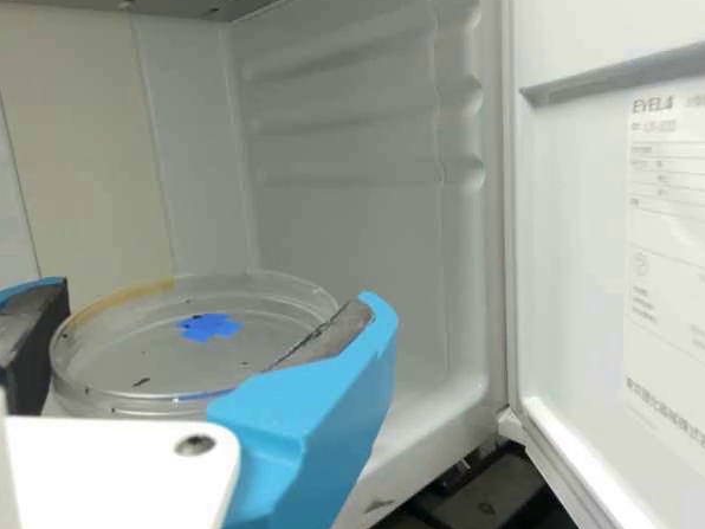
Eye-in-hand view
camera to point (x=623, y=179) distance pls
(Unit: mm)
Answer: Roughly 188 millimetres from the viewpoint.
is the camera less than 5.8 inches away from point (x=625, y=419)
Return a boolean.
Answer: False
